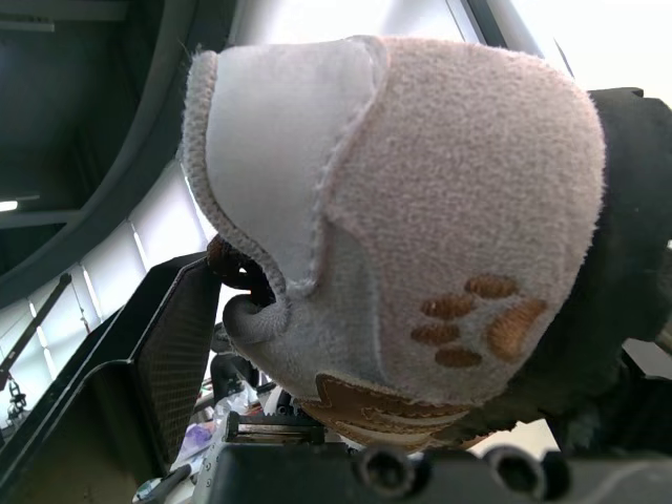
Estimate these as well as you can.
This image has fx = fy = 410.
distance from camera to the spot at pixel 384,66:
58 mm
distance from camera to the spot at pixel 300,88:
64 mm
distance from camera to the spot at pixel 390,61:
58 mm
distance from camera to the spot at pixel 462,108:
58 mm
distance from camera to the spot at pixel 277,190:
64 mm
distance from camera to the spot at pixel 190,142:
66 mm
